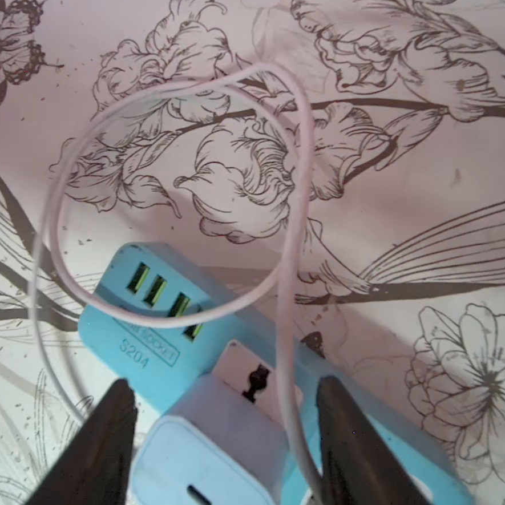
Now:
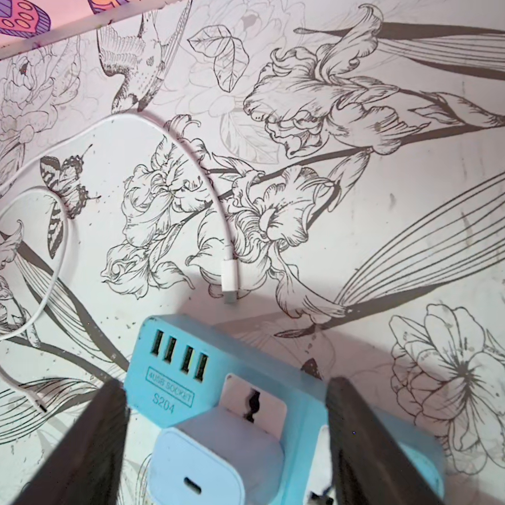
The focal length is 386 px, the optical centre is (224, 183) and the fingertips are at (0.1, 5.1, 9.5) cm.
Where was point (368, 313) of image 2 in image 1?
[397, 297]
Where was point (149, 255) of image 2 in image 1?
[124, 161]
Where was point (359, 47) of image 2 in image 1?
out of view
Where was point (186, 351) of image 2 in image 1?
[176, 298]
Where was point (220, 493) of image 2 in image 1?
out of view
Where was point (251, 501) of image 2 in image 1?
out of view
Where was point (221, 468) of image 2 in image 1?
[241, 481]
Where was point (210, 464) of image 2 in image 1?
[227, 473]
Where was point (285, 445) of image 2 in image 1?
[290, 438]
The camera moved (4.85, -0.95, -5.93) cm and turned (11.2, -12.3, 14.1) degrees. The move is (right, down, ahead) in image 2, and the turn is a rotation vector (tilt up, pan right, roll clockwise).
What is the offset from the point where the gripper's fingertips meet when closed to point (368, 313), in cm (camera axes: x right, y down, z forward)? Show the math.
In image 1: (397, 297)
Lens distortion: small
Without the rotation = (397, 297) rotated by (-11.2, 12.3, -14.1) degrees = (568, 339)
Parallax in x = 568 - 368 = 200 px
Pixels from centre = 568 - 224 = 344 px
Depth = (focal length × move right - pixels from centre × move ahead) / parallax = (386 × 4.85 - 344 × (-5.93)) / 200 = (1872.1 - (-2039.92)) / 200 = 3912.02 / 200 = 19.6 cm
Right of the camera ≈ 7.4 cm
Down from the camera ≈ 6.2 cm
From the fingertips = (right, down, depth) - fingertips = (7.4, 6.2, 19.6) - (0.1, 5.1, 9.5) = (7.3, 1.1, 10.1) cm
Would closing now pinch that exact spot? no
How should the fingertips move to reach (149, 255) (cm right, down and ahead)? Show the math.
In image 1: (124, 161)
Lens distortion: small
Without the rotation = (124, 161) rotated by (-11.2, 12.3, -14.1) degrees = (215, 250)
Parallax in x = 215 - 149 = 66 px
Pixels from centre = 215 - 224 = -9 px
Depth = (focal length × move right - pixels from centre × move ahead) / parallax = (386 × 4.85 - (-9) × (-5.93)) / 66 = (1872.1 - 53.37) / 66 = 1818.73 / 66 = 27.6 cm
Right of the camera ≈ -5.3 cm
Down from the camera ≈ 4.8 cm
From the fingertips = (right, down, depth) - fingertips = (-5.3, 4.8, 27.6) - (0.1, 5.1, 9.5) = (-5.4, -0.3, 18.1) cm
Would closing now pinch that exact spot? no
